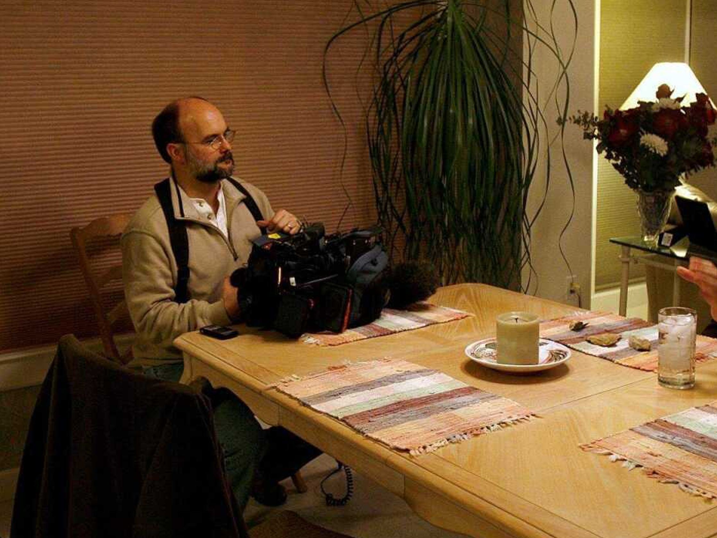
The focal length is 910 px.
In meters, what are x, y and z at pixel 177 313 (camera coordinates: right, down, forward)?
(-0.48, 0.12, 2.39)

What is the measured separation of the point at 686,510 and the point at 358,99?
2.59m

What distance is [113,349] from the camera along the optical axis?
2.85m

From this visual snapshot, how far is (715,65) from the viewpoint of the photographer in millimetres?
4907

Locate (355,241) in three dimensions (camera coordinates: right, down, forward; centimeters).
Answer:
(-1, -7, 233)

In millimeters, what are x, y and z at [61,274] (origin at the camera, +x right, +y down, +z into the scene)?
(-998, 19, 3043)

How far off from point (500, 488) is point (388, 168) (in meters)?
2.40

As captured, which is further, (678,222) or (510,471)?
(678,222)

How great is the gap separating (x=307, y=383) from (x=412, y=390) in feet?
0.72

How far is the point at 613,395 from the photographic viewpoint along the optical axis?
1730 mm

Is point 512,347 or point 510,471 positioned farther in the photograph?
point 512,347

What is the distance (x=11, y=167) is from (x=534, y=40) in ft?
6.60

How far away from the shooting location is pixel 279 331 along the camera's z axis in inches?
87.6

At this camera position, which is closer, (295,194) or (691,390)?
(691,390)

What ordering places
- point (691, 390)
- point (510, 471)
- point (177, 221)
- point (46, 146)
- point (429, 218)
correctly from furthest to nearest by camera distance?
point (429, 218) > point (46, 146) > point (177, 221) > point (691, 390) > point (510, 471)

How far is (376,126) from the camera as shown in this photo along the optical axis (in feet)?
12.0

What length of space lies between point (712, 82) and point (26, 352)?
12.4 ft

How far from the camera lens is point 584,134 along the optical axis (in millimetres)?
3662

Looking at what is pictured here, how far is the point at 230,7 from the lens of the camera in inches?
127

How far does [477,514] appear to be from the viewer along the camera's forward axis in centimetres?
132

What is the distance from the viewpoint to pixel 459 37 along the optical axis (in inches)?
131

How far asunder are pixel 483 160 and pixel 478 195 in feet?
0.44

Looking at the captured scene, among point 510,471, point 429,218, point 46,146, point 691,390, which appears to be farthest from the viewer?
point 429,218
